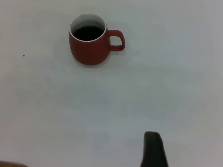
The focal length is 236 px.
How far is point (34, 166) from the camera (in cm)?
44.3
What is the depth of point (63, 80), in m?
0.536
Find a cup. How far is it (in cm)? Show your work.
Position in the image: (90, 44)
Edge pixels: (80, 15), (106, 58)
Size in the image = √((106 - 80)² + (58 - 15)²) = 50 px
Physical size ≈ 11.2 cm
Distance from the camera = focal length × physical size / size in the image = 236 × 11.2 / 50 = 52.9 cm
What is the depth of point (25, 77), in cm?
53.7
